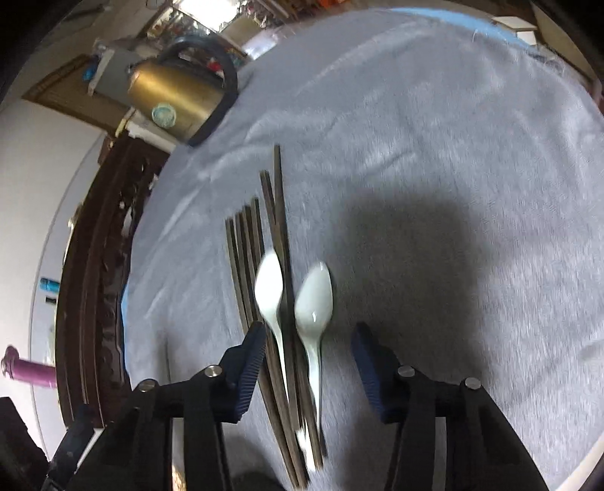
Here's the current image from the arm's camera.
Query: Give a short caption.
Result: Chopsticks and spoons on grey cloth
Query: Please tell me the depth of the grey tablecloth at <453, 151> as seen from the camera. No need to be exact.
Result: About 10 cm.
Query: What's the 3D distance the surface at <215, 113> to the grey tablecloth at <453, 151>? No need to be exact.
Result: About 38 cm.
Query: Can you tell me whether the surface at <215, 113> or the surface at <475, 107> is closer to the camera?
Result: The surface at <475, 107>.
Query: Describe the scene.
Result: Two pale spoons and several dark chopsticks lie together on a table covered with a grey cloth, with black gripper fingers reaching in from the bottom. A gold-coloured kettle with a black handle is near the top left, and a dark carved wooden chair back stands beside the table.
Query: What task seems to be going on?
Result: The gripper seems to be about to pick up or sort the spoons and chopsticks.
